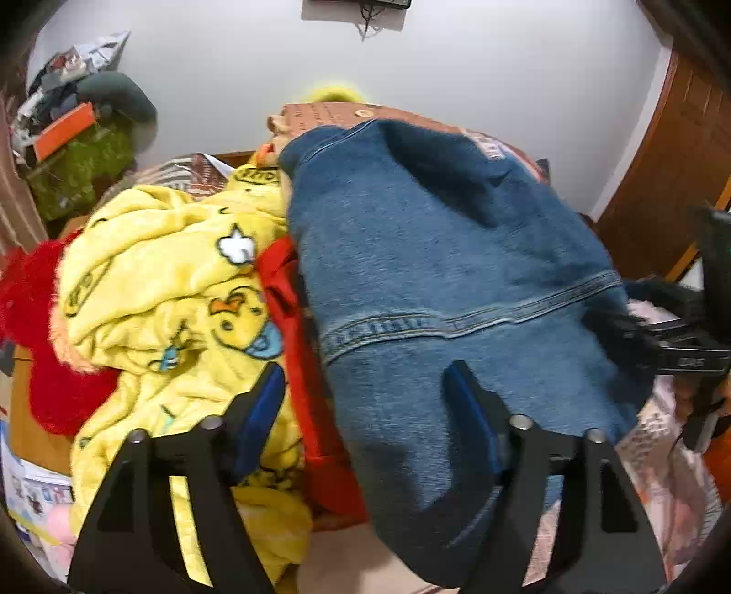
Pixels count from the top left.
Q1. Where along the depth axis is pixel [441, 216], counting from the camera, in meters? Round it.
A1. 0.16 meters.

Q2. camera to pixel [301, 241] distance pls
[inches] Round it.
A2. 6 inches.

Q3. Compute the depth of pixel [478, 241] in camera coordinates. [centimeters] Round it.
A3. 16 centimeters.

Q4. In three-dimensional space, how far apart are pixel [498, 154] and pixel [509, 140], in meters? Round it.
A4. 1.01 meters.

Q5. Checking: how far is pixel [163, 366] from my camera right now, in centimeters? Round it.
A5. 20 centimeters.

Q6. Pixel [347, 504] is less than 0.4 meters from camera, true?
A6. Yep.

